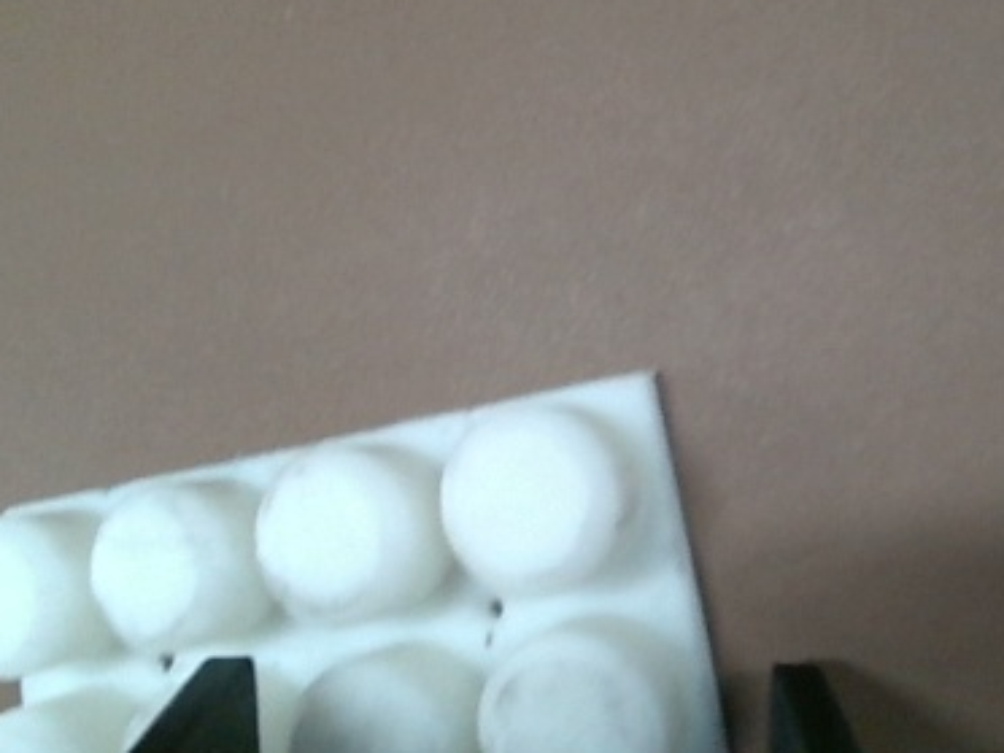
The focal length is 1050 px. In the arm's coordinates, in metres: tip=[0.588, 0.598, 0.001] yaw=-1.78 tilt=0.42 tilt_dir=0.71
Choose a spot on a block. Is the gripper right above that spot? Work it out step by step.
Block: at (454, 592)
Going straight down, the gripper lands at: (521, 700)
Gap right in the image ≈ -0.010 m
Gap up in the image ≈ 0.016 m
Image right, in the arm's axes = (cos(yaw), sin(yaw)) = (cos(-1.78), sin(-1.78)) = (-0.208, -0.978)
Image up, in the arm's axes = (-sin(yaw), cos(yaw)) = (0.978, -0.208)
Move = gap right * image right + gap up * image up = -0.010 * (-0.208, -0.978) + 0.016 * (0.978, -0.208) = (0.018, 0.006) m
Target = tip + move = (0.588, 0.598) + (0.018, 0.006) = (0.606, 0.604) m
Distance to move = sqrt(0.018^2 + 0.006^2) = 0.019 m
Lined up (within 0.02 m)? 0.019 < 0.02, so yes
